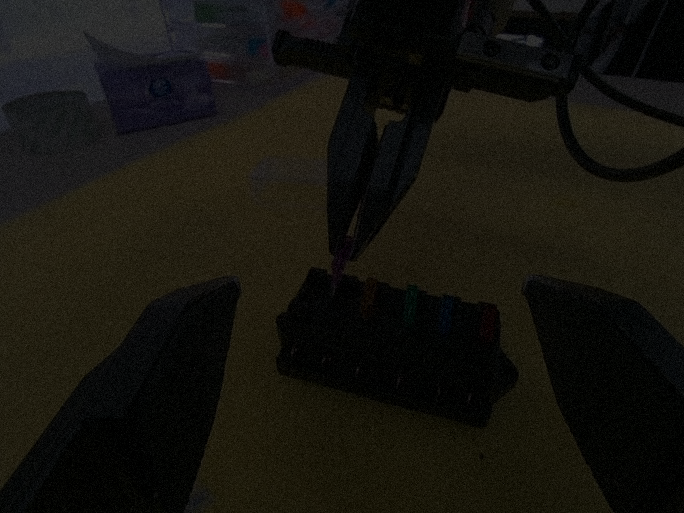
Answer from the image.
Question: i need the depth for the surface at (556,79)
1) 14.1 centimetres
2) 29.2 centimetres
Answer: 1

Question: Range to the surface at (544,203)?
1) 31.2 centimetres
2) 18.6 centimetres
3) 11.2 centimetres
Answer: 1

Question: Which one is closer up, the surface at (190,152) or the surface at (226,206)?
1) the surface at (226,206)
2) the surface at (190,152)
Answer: 1

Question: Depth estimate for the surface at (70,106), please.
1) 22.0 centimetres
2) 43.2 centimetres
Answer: 2

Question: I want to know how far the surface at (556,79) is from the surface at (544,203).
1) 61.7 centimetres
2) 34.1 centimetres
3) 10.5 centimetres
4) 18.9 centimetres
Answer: 4

